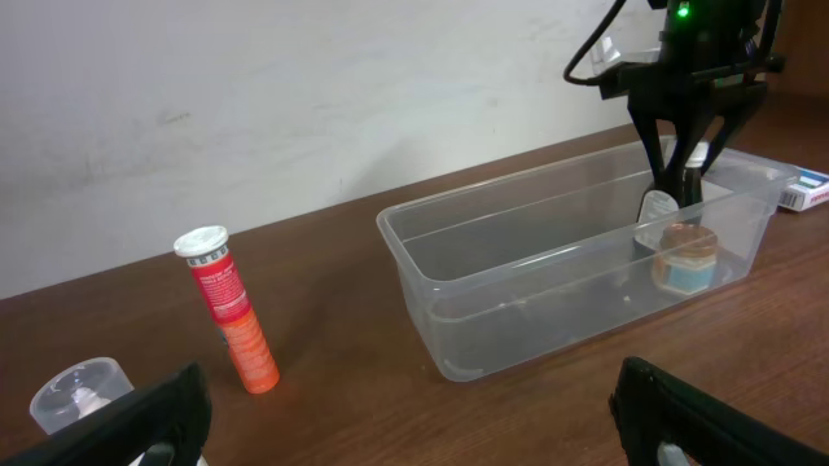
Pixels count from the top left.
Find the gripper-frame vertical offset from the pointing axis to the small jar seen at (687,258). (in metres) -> 0.091m down
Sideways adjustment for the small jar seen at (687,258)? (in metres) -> 0.217m to the right
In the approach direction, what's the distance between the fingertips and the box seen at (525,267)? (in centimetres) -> 16.5cm
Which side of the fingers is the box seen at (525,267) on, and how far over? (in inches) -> 2.8in to the right
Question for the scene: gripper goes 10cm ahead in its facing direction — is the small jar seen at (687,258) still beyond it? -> Yep
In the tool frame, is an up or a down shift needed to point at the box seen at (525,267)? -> Down
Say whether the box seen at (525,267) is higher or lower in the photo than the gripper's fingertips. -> Higher
